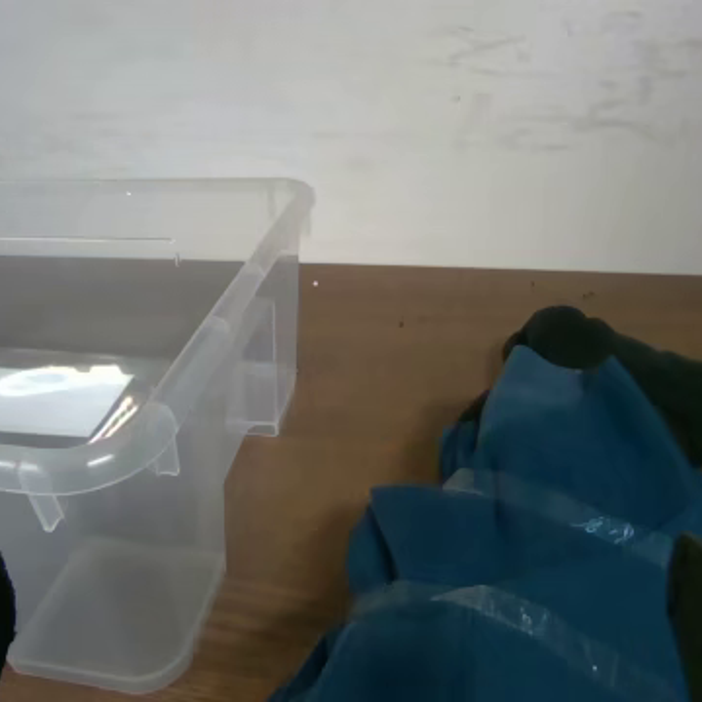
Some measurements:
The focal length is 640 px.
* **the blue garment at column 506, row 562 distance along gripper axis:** 100 millimetres
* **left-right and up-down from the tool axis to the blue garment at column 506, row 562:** 68 millimetres to the right, 90 millimetres down
